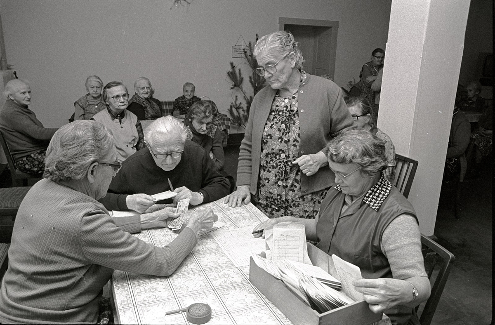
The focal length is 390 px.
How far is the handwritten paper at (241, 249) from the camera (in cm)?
217.4
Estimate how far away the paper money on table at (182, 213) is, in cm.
240.2
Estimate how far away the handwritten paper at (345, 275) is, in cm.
150.9
